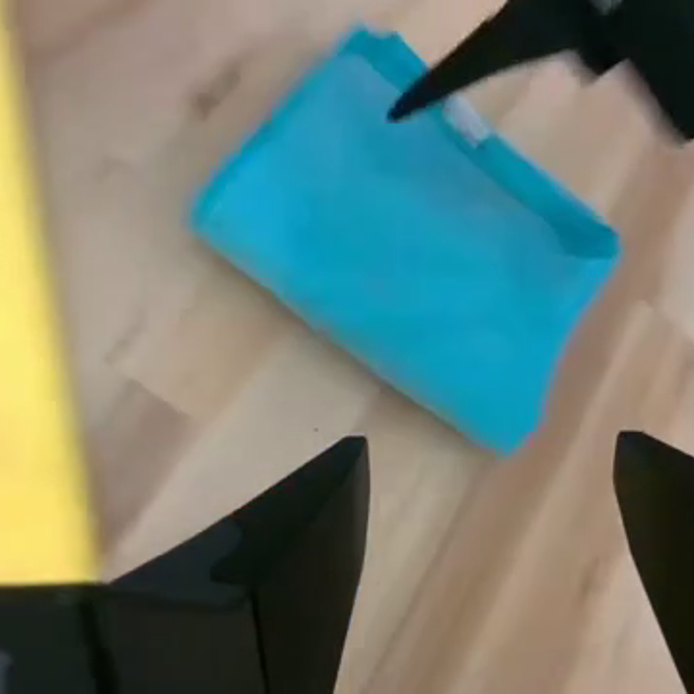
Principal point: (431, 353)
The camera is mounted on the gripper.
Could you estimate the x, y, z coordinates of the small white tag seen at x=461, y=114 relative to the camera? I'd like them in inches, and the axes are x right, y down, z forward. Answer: (0.5, -4.0, 10.5)
